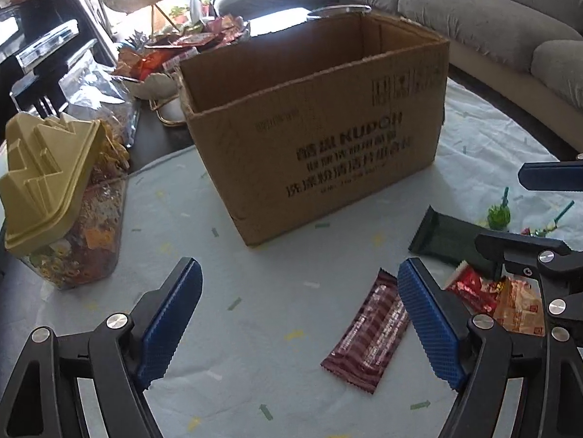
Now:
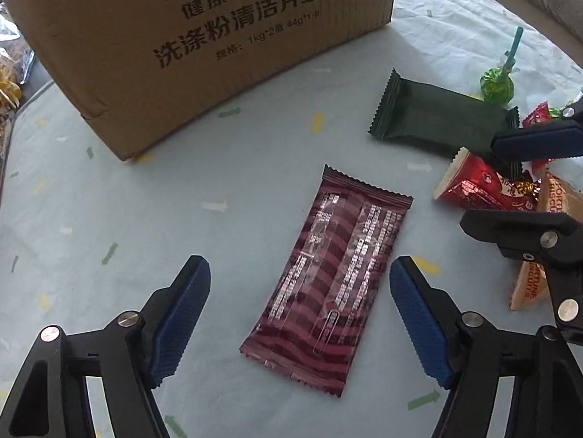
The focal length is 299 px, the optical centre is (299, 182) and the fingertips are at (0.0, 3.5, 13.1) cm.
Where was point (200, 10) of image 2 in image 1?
[316, 167]
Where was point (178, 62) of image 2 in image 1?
[298, 194]
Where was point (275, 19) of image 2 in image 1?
[359, 170]
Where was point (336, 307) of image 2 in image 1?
[377, 345]
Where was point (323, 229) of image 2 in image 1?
[375, 303]
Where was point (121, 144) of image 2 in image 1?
[249, 237]
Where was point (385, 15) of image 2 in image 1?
[430, 158]
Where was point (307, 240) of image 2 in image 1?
[365, 308]
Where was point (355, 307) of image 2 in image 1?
[387, 346]
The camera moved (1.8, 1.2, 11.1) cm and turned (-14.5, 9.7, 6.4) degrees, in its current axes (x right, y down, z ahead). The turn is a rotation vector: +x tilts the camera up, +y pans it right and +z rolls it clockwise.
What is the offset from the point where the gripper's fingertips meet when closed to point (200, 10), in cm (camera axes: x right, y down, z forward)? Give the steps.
In image 1: (316, 167)
Lens distortion: too large to triangulate
Depth by eye ≈ 12.5 cm
Right of the camera ≈ -4.9 cm
Down from the camera ≈ -8.5 cm
Offset = (right, down, depth) - fingertips = (-4.9, -8.5, 12.5) - (0.0, 3.5, 13.1) = (-4.9, -12.0, -0.6) cm
Between the fingers? no
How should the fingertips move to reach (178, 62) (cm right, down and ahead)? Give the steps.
In image 1: (298, 194)
Lens distortion: too large to triangulate
Depth by eye ≈ 14.1 cm
Right of the camera ≈ -6.4 cm
Down from the camera ≈ -6.4 cm
Offset = (right, down, depth) - fingertips = (-6.4, -6.4, 14.1) - (0.0, 3.5, 13.1) = (-6.4, -9.9, 1.0) cm
Between the fingers? no
